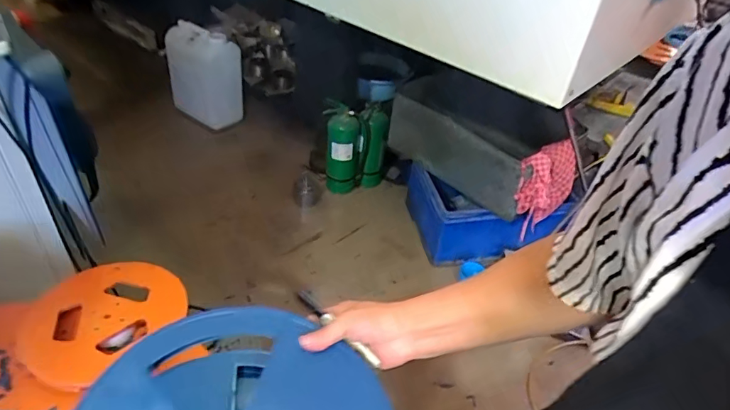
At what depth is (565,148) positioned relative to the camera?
4.639 feet

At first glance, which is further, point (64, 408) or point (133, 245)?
point (133, 245)

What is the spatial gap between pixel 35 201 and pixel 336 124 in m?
0.964

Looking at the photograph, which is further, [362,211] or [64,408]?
[362,211]

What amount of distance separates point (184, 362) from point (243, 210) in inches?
56.73

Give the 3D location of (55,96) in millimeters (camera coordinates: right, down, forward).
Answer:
(-511, -180, 794)

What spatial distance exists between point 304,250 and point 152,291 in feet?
2.593

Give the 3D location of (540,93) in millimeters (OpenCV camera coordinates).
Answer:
(377, -240, 1028)

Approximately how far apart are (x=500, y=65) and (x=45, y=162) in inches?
39.83

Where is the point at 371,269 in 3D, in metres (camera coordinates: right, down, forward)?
(0.021, 0.220, 1.640)

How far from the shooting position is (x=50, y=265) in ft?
3.793

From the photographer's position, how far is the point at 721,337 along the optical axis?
193mm

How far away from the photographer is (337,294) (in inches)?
62.08

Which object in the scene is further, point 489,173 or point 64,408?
point 489,173

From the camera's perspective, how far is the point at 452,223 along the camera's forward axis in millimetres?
1592

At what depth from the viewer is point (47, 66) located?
0.767 meters

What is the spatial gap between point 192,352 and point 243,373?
57 mm

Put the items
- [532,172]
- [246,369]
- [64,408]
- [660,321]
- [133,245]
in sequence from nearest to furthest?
[660,321]
[246,369]
[64,408]
[532,172]
[133,245]

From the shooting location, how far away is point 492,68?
0.992 meters

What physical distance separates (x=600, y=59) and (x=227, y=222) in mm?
1361

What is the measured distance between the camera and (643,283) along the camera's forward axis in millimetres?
236

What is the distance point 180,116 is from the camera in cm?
202.9

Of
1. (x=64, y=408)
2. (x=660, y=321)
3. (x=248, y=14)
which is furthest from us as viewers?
(x=248, y=14)
